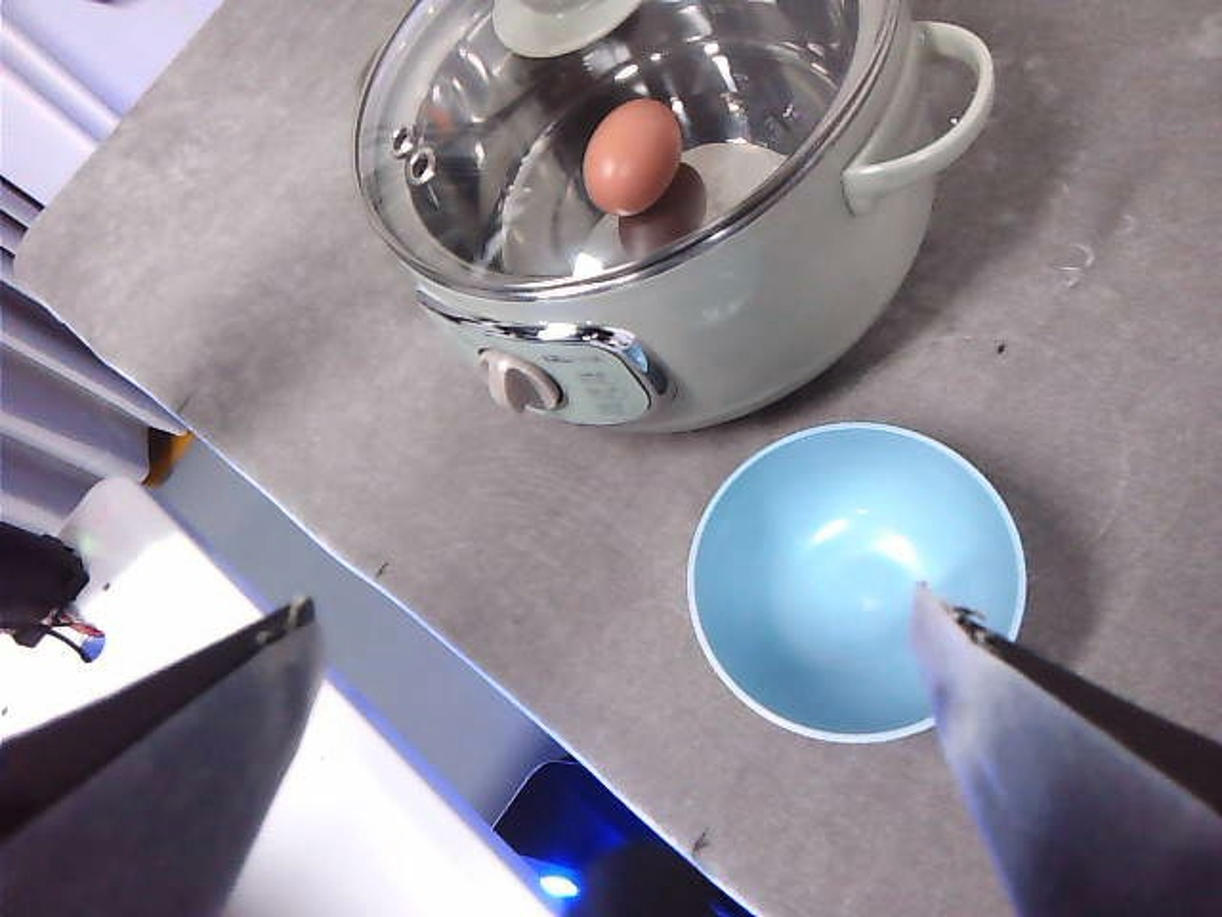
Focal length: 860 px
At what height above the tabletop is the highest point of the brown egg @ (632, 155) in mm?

92 millimeters

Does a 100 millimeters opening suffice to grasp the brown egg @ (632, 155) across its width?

Yes

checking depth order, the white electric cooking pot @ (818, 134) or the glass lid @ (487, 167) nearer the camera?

The white electric cooking pot

